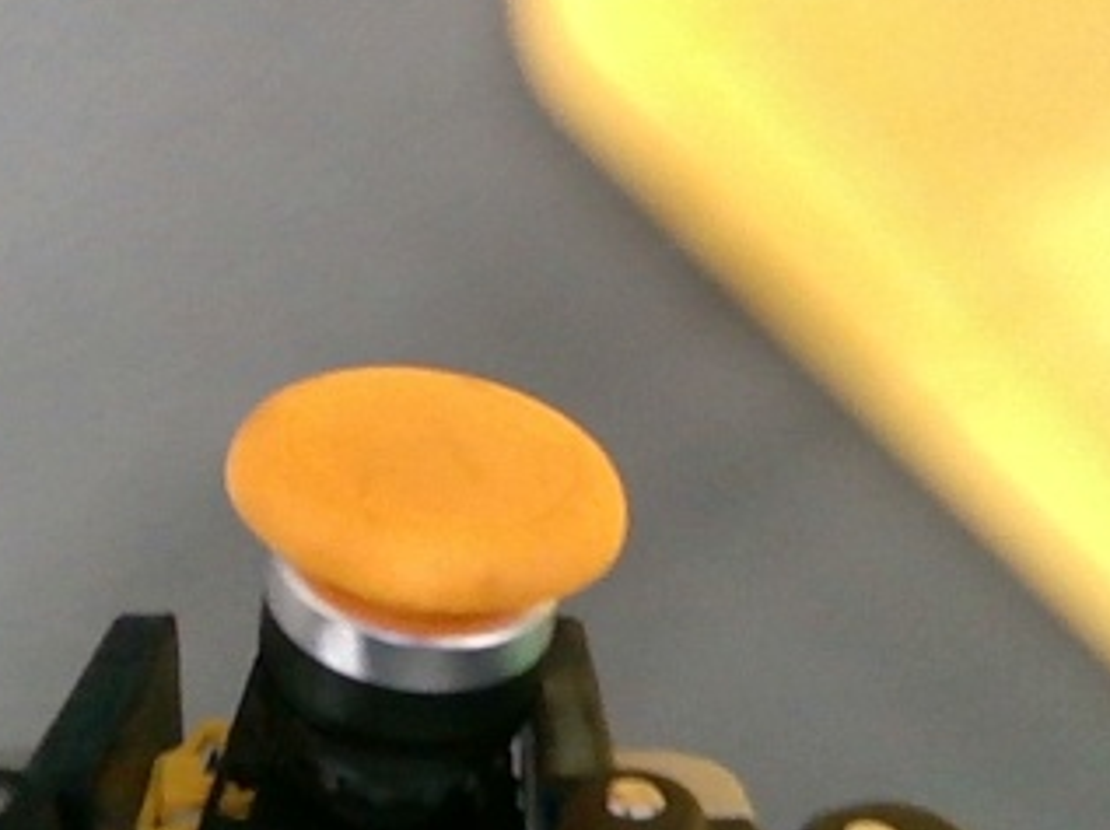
With respect to the yellow-capped button, the yellow tray at pixel [1097, 57] is positioned to the right in the frame.
Pushing the yellow tray at pixel [1097, 57] to the yellow-capped button moves it, in depth from the camera, closer
Vertical direction in the photo, the yellow tray at pixel [1097, 57] to the yellow-capped button: down.
